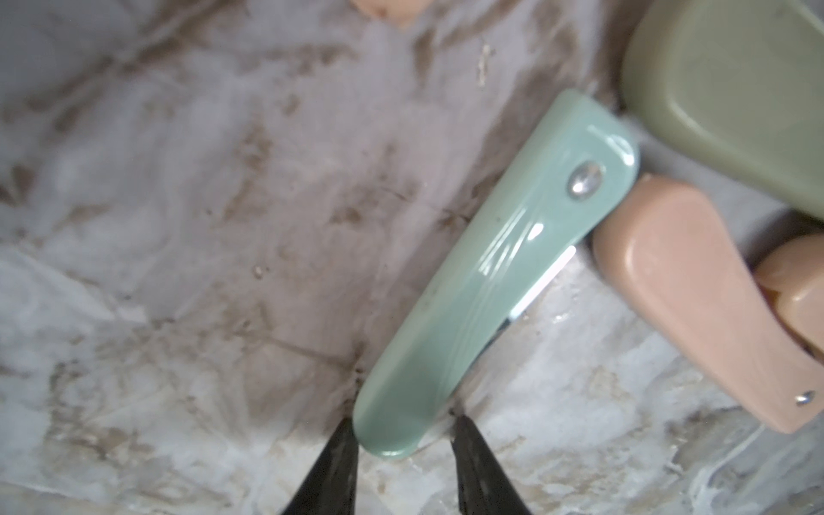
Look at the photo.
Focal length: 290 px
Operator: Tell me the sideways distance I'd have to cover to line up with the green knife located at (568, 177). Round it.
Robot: right by 3 centimetres
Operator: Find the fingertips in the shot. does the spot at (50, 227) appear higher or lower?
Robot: higher
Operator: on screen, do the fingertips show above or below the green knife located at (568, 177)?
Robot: below
